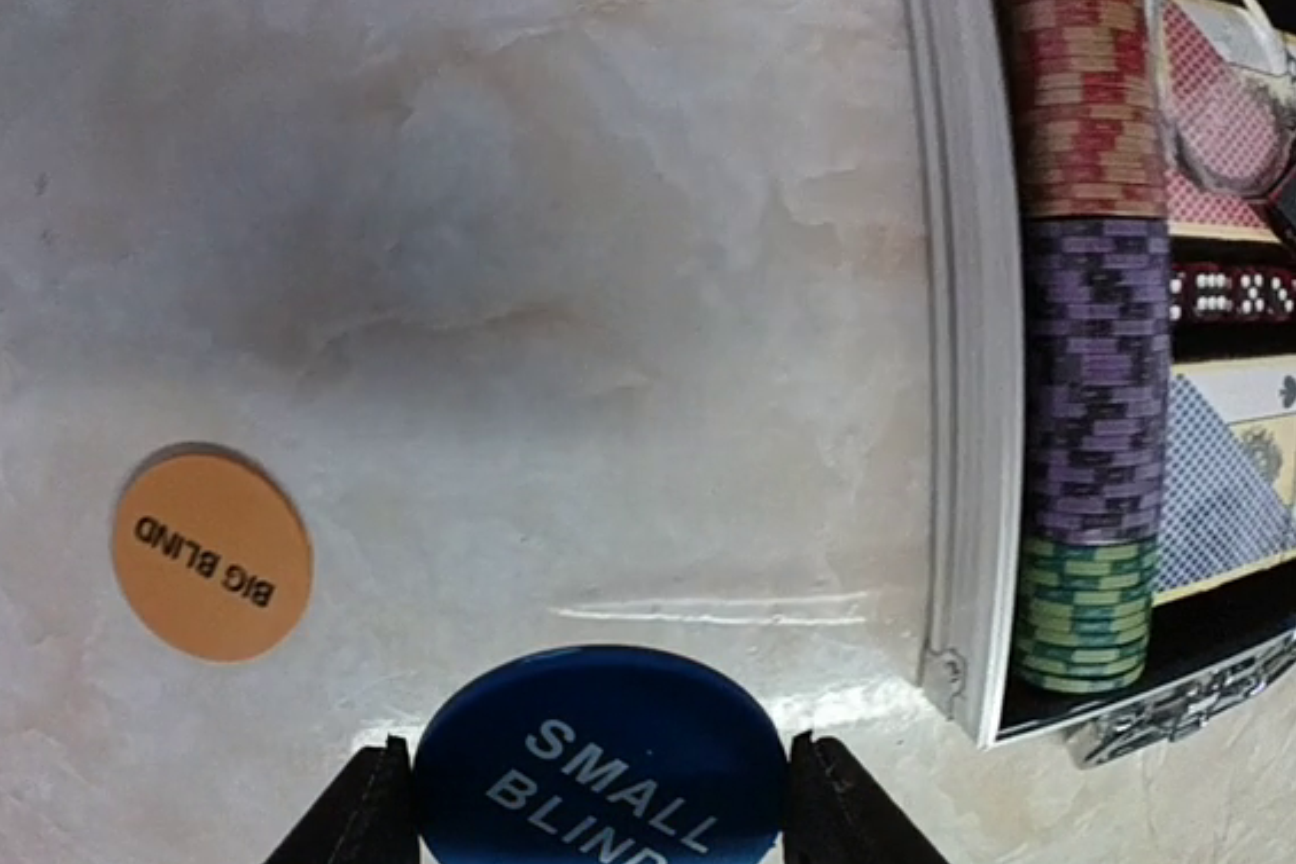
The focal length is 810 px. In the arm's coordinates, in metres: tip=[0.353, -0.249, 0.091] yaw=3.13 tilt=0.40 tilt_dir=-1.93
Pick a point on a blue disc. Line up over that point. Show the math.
Blue disc: at (602, 782)
Going straight down, the gripper lands at: (597, 782)
Error right in the image: about 0.001 m
Error up in the image: about 0.003 m
Image right, in the arm's axes = (cos(yaw), sin(yaw)) = (cos(3.13), sin(3.13)) = (-1.000, 0.012)
Image up, in the arm's axes = (-sin(yaw), cos(yaw)) = (-0.012, -1.000)
Move = error right * image right + error up * image up = 0.001 * (-1.000, 0.012) + 0.003 * (-0.012, -1.000) = (-0.001, -0.003) m
Goal = tip + move = (0.353, -0.249) + (-0.001, -0.003) = (0.352, -0.252) m
Length of the move = sqrt((-0.001)^2 + (-0.003)^2) = 0.003 m
Lined up to begin with (within 0.02 m)? 0.003 < 0.02, so yes
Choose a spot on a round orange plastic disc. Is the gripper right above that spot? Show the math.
Round orange plastic disc: at (209, 542)
Going straight down, the gripper lands at: (597, 782)
Error right in the image: about -0.073 m
Error up in the image: about 0.011 m
Image right, in the arm's axes = (cos(yaw), sin(yaw)) = (cos(3.13), sin(3.13)) = (-1.000, 0.012)
Image up, in the arm's axes = (-sin(yaw), cos(yaw)) = (-0.012, -1.000)
Move = error right * image right + error up * image up = -0.073 * (-1.000, 0.012) + 0.011 * (-0.012, -1.000) = (0.073, -0.012) m
Goal = tip + move = (0.353, -0.249) + (0.073, -0.012) = (0.426, -0.261) m
Length of the move = sqrt(0.073^2 + (-0.012)^2) = 0.074 m
Lined up (within 0.02 m)? 0.074 >= 0.02, so no
